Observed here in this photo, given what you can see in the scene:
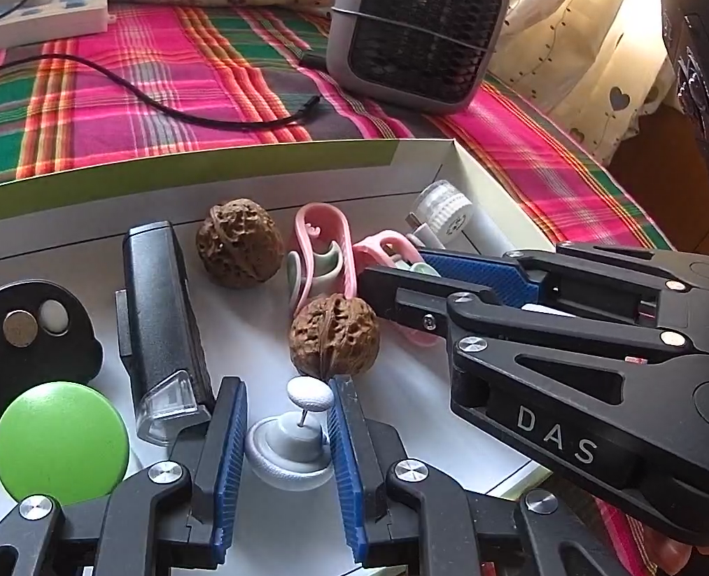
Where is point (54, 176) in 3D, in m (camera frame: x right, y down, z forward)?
(-0.099, -0.038, 0.115)

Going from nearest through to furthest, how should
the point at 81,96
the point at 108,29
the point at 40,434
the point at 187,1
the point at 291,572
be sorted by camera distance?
1. the point at 40,434
2. the point at 291,572
3. the point at 81,96
4. the point at 108,29
5. the point at 187,1

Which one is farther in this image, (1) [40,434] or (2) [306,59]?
(2) [306,59]

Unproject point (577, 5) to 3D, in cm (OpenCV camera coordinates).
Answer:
(41.4, -47.7, 55.8)

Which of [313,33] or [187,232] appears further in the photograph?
[313,33]

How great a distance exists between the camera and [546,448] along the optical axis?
79mm

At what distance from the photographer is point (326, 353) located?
125 mm

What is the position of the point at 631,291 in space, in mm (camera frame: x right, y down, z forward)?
(91, 2, 120)

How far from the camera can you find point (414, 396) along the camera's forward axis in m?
0.148

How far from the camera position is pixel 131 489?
66 millimetres

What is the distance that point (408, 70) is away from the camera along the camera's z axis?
0.271 meters

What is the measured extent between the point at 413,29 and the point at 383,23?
0.021 meters

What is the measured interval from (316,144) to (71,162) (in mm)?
119

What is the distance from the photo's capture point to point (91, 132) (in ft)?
0.601

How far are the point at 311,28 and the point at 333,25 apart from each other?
15.3 cm

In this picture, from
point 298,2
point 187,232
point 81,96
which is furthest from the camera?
point 298,2

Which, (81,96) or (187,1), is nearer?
(81,96)

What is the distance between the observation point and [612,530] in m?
0.137

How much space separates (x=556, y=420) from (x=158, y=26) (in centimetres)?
40.5

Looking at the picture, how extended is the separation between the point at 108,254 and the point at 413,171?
0.148m

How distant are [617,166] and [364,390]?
1017 millimetres

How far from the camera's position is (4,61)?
21.4cm

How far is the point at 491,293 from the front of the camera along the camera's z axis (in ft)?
0.417
